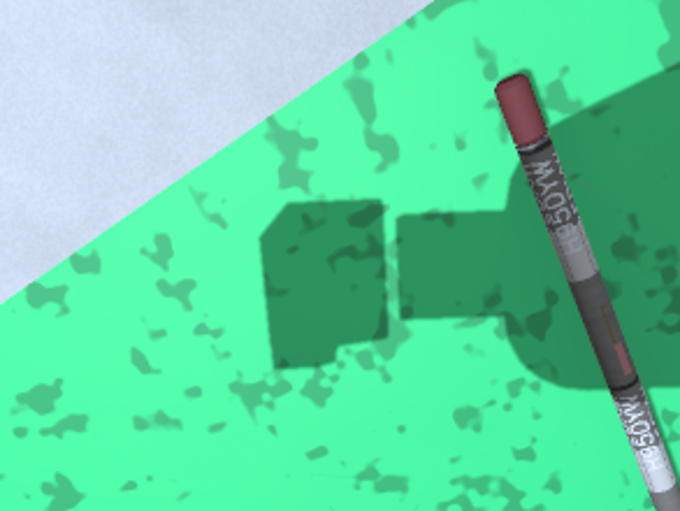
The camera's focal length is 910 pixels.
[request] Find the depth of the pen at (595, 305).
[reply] 189 millimeters
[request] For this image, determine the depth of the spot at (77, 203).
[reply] 193 millimeters
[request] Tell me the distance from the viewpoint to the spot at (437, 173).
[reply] 188 millimeters
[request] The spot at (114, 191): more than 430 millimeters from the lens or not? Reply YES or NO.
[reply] NO
